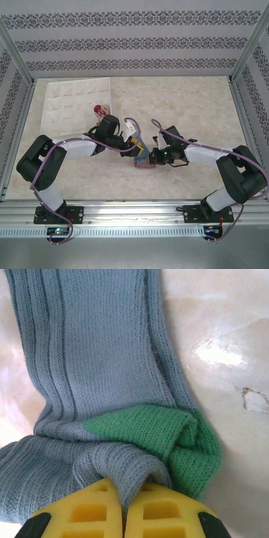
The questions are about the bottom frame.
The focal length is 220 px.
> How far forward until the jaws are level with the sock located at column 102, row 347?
The remaining forward travel before the fingers are even with the sock located at column 102, row 347 is 29 millimetres.
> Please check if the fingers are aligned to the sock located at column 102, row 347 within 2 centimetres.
nope
